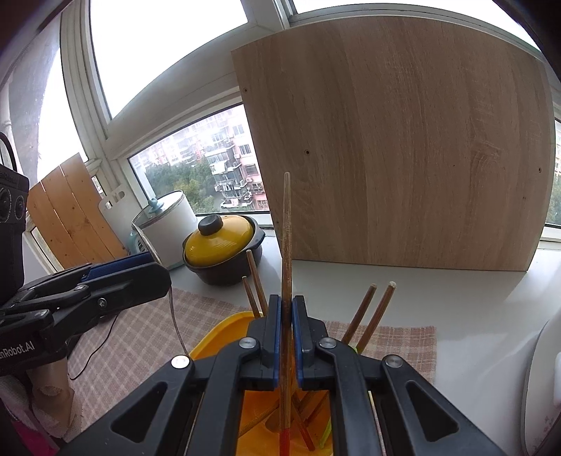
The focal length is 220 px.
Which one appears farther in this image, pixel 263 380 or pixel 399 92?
pixel 399 92

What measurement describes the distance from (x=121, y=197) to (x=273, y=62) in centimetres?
71.0

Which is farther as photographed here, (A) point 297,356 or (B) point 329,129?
(B) point 329,129

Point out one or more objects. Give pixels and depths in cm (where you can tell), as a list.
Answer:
- white appliance (540, 386)
- holder (224, 333): 18.3 cm
- wooden chopstick (286, 228): 14.3 cm
- plank panel (70, 218)

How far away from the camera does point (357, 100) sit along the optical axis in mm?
229

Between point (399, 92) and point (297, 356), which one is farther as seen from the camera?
point (399, 92)

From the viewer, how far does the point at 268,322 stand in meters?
0.092

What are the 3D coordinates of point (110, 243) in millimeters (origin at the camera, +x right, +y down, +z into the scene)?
(-620, -4, 598)

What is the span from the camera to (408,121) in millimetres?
217

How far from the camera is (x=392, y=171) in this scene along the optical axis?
0.267m

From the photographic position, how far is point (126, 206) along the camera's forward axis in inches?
25.34

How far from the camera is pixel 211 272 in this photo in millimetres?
372

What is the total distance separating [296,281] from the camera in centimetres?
38.9

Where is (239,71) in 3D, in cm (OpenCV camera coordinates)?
(-6.8, -27.6, 25.6)

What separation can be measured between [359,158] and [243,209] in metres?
0.388

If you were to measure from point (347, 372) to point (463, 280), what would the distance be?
1.197 feet

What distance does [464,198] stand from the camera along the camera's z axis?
0.765 ft

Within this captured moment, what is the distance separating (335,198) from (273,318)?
271 millimetres
